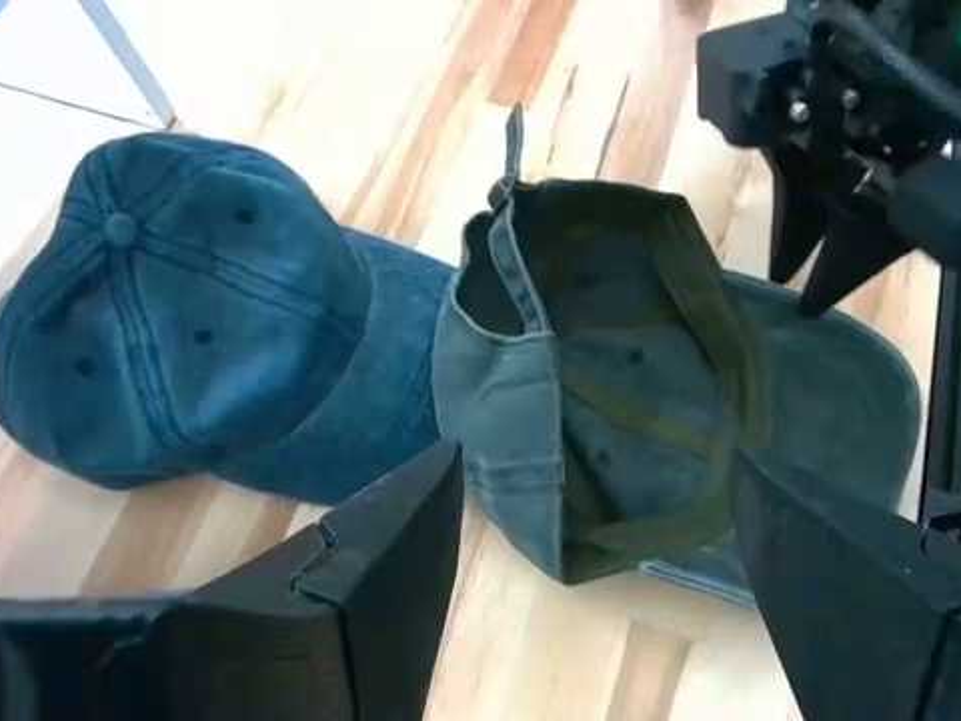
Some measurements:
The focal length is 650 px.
**Question:** my fingertips and the top button located at (119, 227): how far apart?
**Answer:** 31.5 centimeters

**Question:** Which direction and how far sideways to align the fingertips with the hat located at (207, 343)?
**Answer:** left 17.8 centimeters

**Question:** how far do the fingers have to go forward to get to the hat located at (207, 343)
**Answer:** 21.5 centimeters

